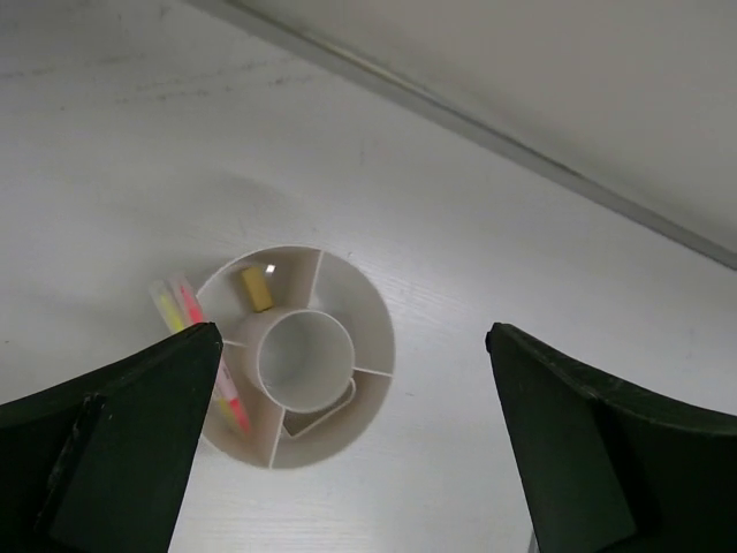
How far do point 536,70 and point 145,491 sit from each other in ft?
1.409

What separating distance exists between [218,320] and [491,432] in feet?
1.002

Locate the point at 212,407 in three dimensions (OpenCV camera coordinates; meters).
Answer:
(-0.105, 0.082, 0.296)

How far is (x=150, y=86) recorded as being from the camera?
1.156 feet

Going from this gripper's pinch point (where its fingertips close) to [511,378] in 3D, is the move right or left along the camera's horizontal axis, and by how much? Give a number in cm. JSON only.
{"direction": "right", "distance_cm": 4.6}

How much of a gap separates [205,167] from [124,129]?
2.50 inches

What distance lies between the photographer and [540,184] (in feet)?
1.717

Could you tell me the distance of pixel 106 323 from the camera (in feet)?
1.092

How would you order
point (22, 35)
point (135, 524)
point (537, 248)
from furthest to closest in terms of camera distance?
1. point (537, 248)
2. point (22, 35)
3. point (135, 524)

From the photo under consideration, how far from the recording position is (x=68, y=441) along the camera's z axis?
76 mm

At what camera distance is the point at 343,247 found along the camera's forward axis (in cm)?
41.6

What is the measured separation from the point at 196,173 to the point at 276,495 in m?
0.277

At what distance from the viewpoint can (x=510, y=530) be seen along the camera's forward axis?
48.2 cm

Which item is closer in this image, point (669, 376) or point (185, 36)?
point (185, 36)

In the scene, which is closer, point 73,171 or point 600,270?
point 73,171

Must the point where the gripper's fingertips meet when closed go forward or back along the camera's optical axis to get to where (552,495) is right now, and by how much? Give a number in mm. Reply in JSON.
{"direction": "back", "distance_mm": 50}

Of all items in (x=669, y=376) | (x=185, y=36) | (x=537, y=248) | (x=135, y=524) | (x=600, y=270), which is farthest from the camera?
(x=669, y=376)

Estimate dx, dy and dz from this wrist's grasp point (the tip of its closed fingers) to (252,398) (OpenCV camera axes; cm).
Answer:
(-7.5, 6.1, 15.4)

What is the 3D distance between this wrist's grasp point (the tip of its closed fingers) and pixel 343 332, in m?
0.135

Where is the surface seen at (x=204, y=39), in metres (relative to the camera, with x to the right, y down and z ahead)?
(-0.139, -0.202, 0.371)

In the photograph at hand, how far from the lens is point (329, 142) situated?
0.414 m

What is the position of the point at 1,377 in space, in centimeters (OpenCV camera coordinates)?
(-25.3, 6.5, 30.5)

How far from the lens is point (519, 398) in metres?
0.121

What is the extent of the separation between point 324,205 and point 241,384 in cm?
18.2

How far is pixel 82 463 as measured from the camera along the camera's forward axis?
80 millimetres

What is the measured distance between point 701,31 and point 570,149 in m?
0.197
